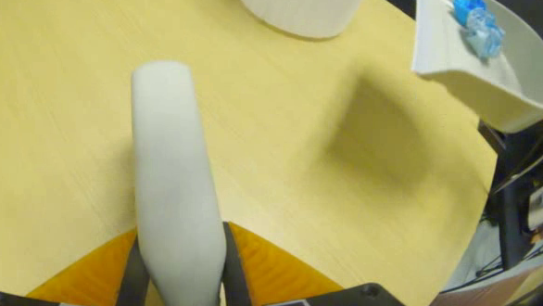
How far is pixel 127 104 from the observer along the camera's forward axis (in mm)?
260

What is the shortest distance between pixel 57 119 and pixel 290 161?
23.3 cm

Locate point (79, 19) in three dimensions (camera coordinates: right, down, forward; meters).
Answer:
(-0.244, -0.194, 0.282)

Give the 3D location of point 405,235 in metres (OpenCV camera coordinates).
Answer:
(0.156, 0.110, 0.296)

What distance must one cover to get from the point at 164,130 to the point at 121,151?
134mm

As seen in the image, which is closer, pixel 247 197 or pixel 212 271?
pixel 212 271

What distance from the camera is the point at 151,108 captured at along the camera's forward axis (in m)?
0.13

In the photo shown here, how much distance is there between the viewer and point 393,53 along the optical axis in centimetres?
45.5

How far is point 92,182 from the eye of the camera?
0.706 ft

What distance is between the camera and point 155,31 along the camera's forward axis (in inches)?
12.41

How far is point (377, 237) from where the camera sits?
0.931ft

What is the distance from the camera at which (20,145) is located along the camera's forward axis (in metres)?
0.20

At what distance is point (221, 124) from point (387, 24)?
0.44 m

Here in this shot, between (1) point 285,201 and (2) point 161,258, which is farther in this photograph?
(1) point 285,201

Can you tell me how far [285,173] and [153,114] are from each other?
0.561ft

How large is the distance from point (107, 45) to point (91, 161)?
0.17 meters

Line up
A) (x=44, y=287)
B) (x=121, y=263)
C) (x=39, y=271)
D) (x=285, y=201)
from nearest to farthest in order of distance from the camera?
(x=44, y=287), (x=121, y=263), (x=39, y=271), (x=285, y=201)

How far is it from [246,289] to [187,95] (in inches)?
4.28

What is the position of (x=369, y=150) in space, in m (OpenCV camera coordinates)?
(0.115, 0.002, 0.333)

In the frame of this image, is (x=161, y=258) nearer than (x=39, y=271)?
Yes

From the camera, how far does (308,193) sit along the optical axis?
0.921 feet

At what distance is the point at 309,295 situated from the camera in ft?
0.32

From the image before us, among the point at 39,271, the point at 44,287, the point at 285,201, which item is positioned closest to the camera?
the point at 44,287
